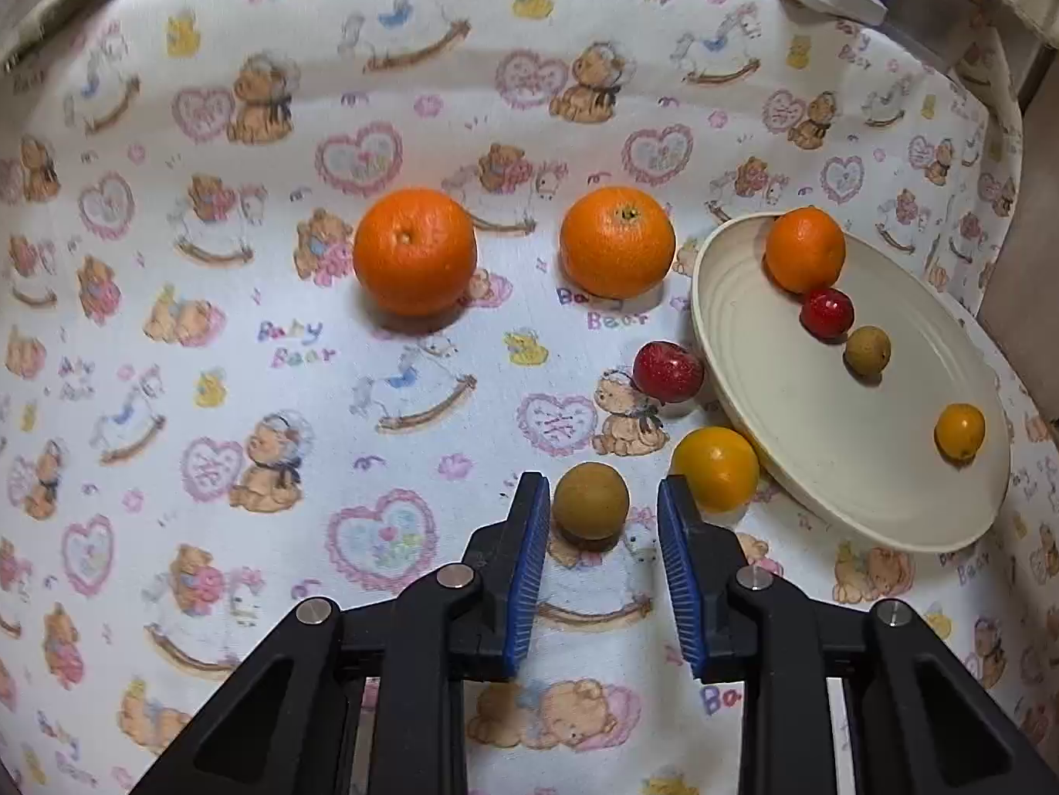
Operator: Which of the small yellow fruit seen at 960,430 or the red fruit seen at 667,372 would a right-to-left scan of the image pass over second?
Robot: the red fruit
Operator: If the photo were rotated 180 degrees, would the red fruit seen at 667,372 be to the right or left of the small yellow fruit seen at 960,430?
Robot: right
